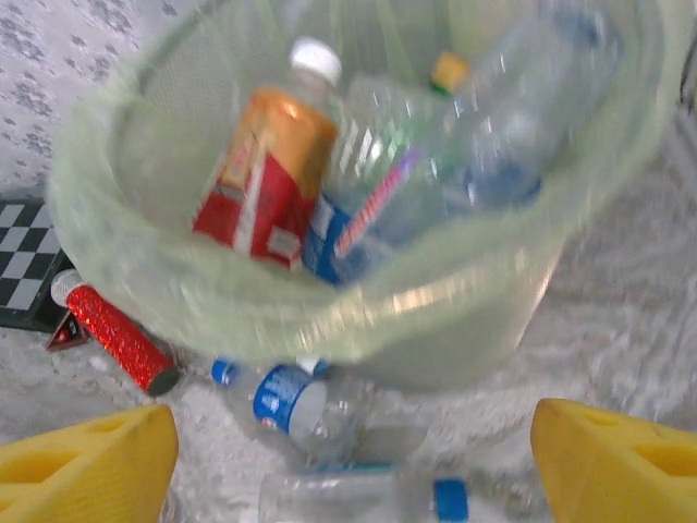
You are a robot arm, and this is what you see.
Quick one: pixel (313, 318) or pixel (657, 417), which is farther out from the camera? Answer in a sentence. The more distant is pixel (657, 417).
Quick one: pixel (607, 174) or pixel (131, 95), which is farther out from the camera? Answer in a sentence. The more distant is pixel (131, 95).
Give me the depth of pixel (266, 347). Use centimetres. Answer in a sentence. Pixel (266, 347) sits about 15.1 centimeters away.
